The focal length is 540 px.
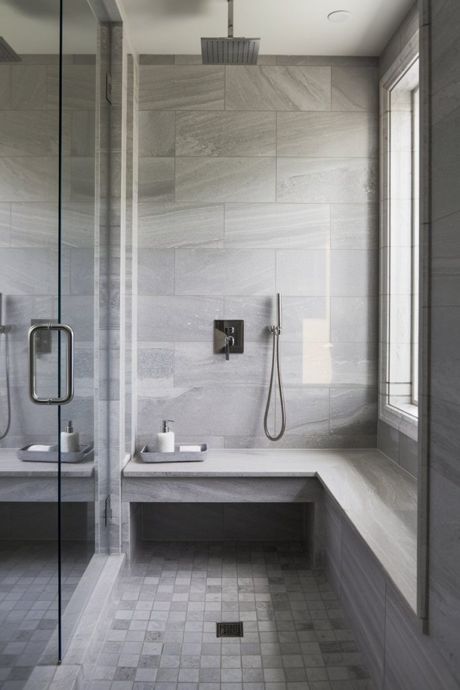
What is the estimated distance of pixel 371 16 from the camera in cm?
272

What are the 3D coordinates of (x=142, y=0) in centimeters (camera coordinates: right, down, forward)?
(-41, -163, 258)

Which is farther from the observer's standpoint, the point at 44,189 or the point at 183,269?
the point at 183,269

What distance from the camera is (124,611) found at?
2363 mm

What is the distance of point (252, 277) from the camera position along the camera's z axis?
3.15 meters

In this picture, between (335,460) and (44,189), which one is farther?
(335,460)

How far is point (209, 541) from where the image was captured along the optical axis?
317 cm

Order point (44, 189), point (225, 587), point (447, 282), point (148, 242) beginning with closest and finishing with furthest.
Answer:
point (447, 282)
point (44, 189)
point (225, 587)
point (148, 242)

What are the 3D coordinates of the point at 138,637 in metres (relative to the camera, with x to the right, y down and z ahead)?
(-0.36, 1.16, 2.16)

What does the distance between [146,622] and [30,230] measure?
65.9 inches

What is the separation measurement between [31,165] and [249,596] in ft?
6.70

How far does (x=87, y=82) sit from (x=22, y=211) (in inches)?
39.4

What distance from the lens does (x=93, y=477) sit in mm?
2350

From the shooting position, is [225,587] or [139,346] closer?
[225,587]

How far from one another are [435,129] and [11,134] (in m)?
1.07

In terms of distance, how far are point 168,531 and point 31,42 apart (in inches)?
101

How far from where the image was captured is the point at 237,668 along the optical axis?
1978 millimetres

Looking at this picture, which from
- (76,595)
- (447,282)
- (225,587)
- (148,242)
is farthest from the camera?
(148,242)

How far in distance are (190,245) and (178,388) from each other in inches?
32.6

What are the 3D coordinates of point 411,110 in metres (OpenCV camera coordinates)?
(1.00, -1.29, 3.01)

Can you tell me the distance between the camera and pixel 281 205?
3.15 m

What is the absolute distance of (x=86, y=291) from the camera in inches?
86.9

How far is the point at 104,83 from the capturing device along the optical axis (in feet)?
8.35
